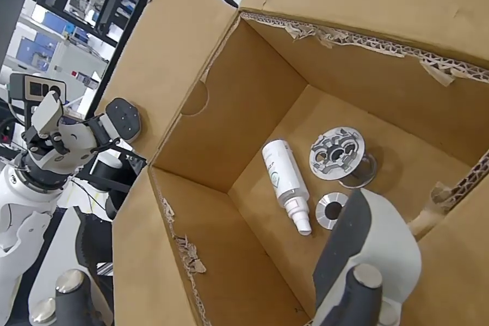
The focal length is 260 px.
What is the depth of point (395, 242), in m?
0.077
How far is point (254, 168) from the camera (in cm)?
43.0
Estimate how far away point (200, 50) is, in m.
0.335
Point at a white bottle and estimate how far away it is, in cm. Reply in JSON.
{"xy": [285, 177], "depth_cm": 33.0}
